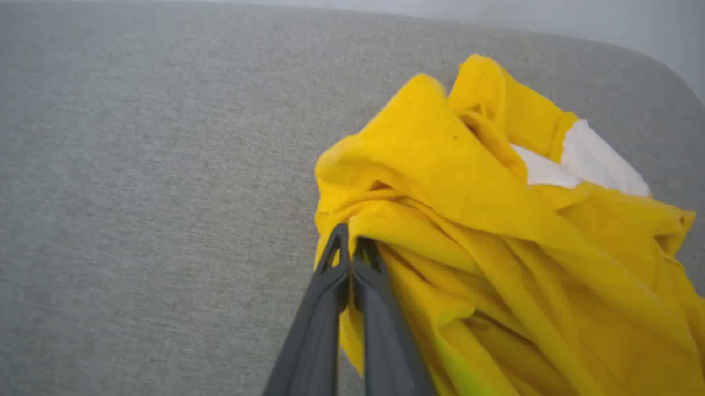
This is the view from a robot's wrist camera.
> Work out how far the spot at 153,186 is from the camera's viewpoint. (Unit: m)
0.167 metres
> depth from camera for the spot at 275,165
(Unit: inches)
7.0 inches
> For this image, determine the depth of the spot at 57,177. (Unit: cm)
16.8 centimetres
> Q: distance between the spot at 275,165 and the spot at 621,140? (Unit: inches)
10.6 inches
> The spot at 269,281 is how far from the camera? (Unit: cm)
14.6 centimetres
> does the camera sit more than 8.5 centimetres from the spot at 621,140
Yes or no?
Yes
